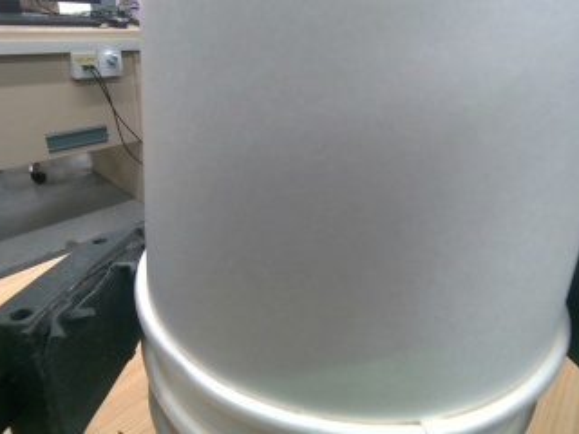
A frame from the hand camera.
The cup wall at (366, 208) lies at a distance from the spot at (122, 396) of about 0.338 m.
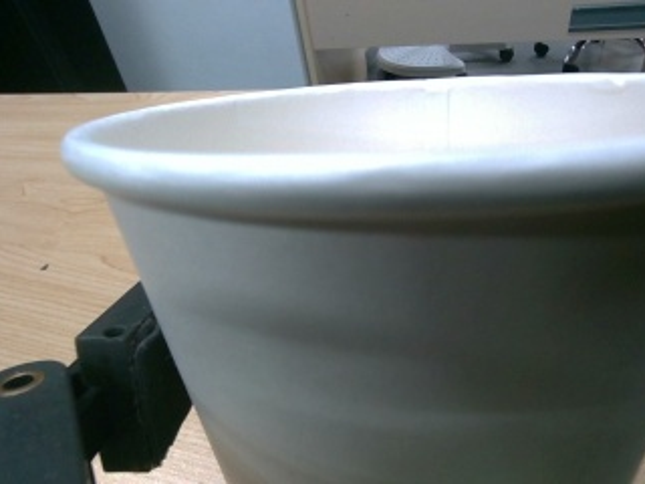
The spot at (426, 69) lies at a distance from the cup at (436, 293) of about 1.902 m.
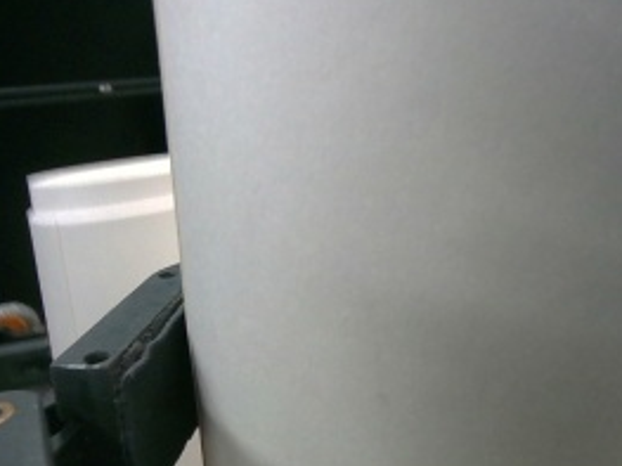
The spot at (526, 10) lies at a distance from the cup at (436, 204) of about 0.019 m.
